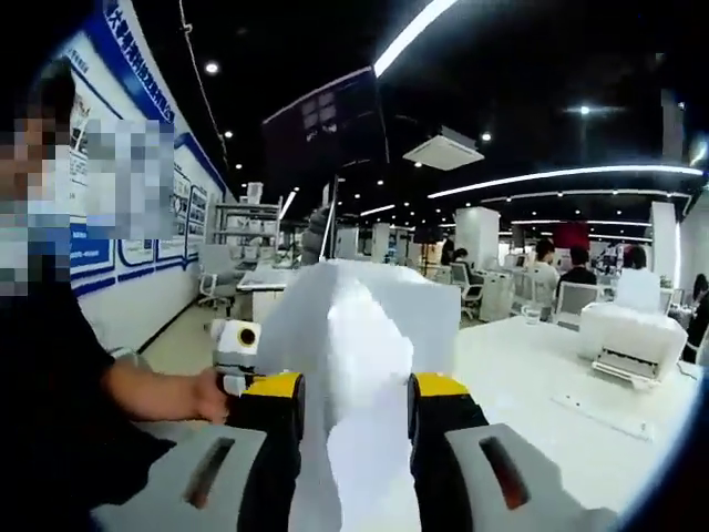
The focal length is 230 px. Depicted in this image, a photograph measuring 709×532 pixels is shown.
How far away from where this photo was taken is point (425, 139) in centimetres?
264.7

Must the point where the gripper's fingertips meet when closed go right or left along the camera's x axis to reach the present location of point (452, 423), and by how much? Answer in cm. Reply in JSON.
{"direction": "right", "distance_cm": 2.2}

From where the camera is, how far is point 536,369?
0.400 metres

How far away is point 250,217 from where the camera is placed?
15.070 feet

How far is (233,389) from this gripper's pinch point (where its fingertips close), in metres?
0.216

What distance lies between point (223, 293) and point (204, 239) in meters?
2.213

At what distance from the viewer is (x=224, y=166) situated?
159.55 inches

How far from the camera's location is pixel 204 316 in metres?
2.650

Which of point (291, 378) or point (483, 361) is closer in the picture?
point (291, 378)

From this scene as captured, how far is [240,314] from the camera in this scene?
104.23 inches

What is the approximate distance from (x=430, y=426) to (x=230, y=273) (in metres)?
2.978

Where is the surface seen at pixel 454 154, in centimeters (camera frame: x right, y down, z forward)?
(140.3, -162.0, 278.7)

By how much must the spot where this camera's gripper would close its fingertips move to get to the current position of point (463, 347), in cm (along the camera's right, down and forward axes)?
(29.3, 16.3, 45.2)

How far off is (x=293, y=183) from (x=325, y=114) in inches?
11.70

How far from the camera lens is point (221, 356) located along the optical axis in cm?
26.4

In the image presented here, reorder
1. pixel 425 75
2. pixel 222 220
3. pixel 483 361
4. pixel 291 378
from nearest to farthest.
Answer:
1. pixel 291 378
2. pixel 483 361
3. pixel 425 75
4. pixel 222 220

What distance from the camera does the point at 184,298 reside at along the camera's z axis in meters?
2.745

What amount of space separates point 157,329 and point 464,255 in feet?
14.383

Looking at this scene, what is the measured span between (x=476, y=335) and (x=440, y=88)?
101.40 inches

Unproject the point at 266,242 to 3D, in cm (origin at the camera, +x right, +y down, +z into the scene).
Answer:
(-185.6, -57.8, 463.7)

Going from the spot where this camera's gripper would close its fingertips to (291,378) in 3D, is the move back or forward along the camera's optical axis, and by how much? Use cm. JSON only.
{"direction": "back", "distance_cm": 3.2}

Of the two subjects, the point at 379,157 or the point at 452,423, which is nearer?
the point at 452,423

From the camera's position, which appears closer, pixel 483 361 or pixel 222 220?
pixel 483 361

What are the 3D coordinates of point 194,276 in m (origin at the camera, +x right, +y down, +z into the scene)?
(-2.647, 0.112, 3.198)

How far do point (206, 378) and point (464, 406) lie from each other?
326 mm

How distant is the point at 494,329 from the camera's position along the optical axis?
71.8 cm

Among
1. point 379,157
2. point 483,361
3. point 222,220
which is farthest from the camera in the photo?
point 222,220
